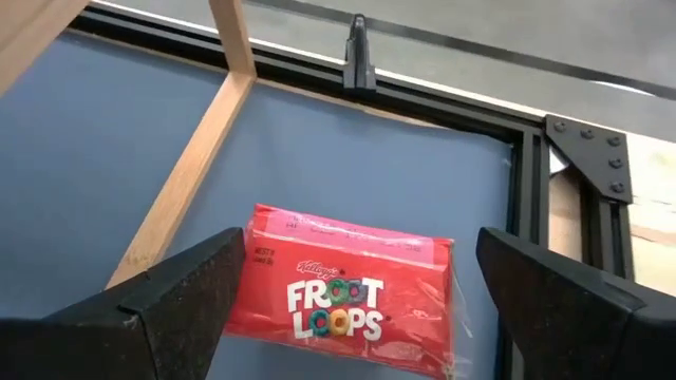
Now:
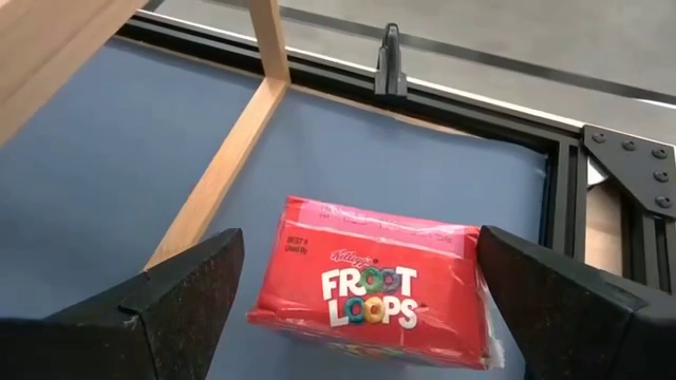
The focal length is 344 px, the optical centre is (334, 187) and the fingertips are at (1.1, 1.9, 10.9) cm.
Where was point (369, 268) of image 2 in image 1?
[335, 280]
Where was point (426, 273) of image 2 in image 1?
[393, 285]
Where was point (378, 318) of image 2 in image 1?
[343, 330]
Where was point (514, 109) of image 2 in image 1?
[481, 100]
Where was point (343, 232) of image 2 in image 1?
[310, 243]
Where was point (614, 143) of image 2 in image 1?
[573, 131]
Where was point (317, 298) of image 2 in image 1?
[282, 310]
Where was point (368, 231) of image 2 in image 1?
[335, 241]
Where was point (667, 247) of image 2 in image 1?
[620, 229]
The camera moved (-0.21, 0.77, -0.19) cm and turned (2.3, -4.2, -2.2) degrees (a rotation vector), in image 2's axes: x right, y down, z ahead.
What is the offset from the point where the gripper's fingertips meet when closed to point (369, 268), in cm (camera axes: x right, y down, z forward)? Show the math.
In image 1: (335, 280)
Lens distortion: small
Corrected for the turn = (335, 280) rotated by (-2.3, 4.2, 2.2) degrees = (357, 296)
Disparity in y = 296 - 268 = 28 px
Pixels from centre = 296 - 187 = 109 px
Depth = (focal length × move down - pixels from centre × move ahead) / disparity = (344 × 0.77 - 109 × (-0.19)) / 28 = (264.88 - (-20.71)) / 28 = 285.59 / 28 = 10.2 cm
Right of the camera = (x - centre x) × depth / focal length = (369 - 334) × 10.2 / 344 = 1.0 cm
Down from the camera = (y - centre y) × depth / focal length = (268 - 187) × 10.2 / 344 = 2.4 cm
From the fingertips = (right, down, depth) - fingertips = (1.0, 2.4, 10.2) - (1.1, 1.9, 10.9) = (-0.1, 0.5, -0.7) cm
Would closing now pinch that exact spot? yes
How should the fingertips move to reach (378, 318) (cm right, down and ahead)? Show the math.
In image 1: (343, 330)
Lens distortion: small
Corrected for the turn = (343, 330) rotated by (-2.3, 4.2, 2.2) degrees = (363, 348)
Disparity in y = 348 - 318 = 30 px
Pixels from centre = 348 - 187 = 161 px
Depth = (focal length × move down - pixels from centre × move ahead) / disparity = (344 × 0.77 - 161 × (-0.19)) / 30 = (264.88 - (-30.59)) / 30 = 295.47 / 30 = 9.8 cm
Right of the camera = (x - centre x) × depth / focal length = (378 - 334) × 9.8 / 344 = 1.3 cm
Down from the camera = (y - centre y) × depth / focal length = (318 - 187) × 9.8 / 344 = 3.7 cm
From the fingertips = (right, down, depth) - fingertips = (1.3, 3.7, 9.8) - (1.1, 1.9, 10.9) = (0.2, 1.8, -1.1) cm
Would closing now pinch that exact spot? maybe
